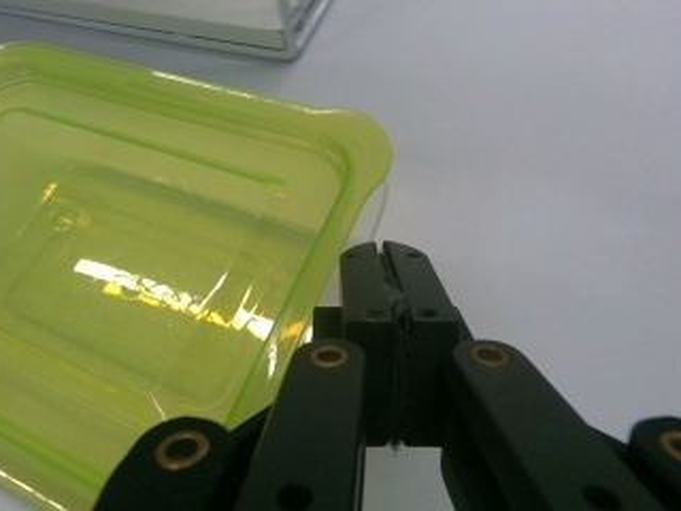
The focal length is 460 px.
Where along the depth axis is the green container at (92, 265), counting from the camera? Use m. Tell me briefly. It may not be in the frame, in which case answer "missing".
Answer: Looks like 0.174m.
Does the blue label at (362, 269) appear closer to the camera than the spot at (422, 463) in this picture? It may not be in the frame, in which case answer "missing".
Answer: missing
